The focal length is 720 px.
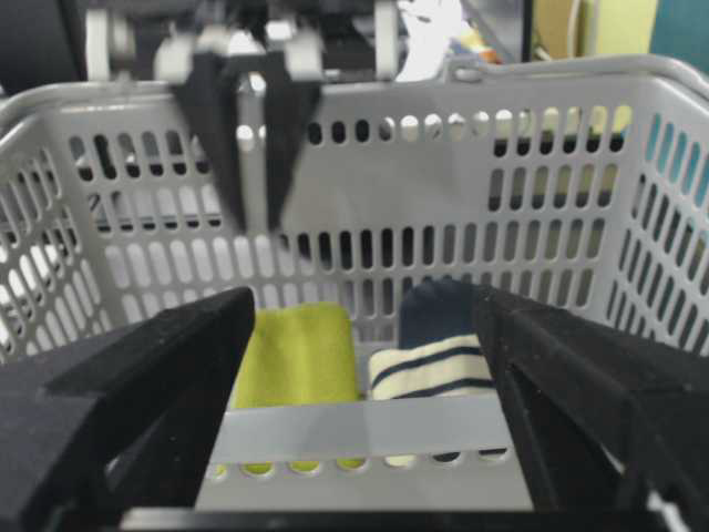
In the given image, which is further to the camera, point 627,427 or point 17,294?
point 17,294

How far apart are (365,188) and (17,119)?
200 millimetres

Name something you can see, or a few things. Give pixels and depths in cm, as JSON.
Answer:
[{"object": "cloth", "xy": [300, 355], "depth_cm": 40.8}]

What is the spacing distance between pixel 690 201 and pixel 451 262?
0.146 metres

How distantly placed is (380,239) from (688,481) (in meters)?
0.381

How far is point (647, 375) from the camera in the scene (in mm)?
93

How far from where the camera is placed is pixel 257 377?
0.396 meters

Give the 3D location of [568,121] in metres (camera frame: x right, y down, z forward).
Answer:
(0.126, -0.089, 0.413)

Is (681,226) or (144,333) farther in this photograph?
(681,226)

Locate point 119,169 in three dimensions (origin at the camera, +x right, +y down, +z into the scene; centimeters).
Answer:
(-13.8, -6.4, 43.0)

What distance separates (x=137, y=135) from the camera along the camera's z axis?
1.379ft

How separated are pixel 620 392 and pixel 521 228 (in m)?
0.366

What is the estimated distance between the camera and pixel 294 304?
1.550ft

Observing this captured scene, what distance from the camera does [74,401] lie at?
0.285 feet

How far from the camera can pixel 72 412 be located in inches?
3.35

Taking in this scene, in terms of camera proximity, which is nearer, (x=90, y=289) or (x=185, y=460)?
(x=185, y=460)

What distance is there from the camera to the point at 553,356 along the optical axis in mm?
117

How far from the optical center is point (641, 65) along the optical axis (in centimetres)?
40.0
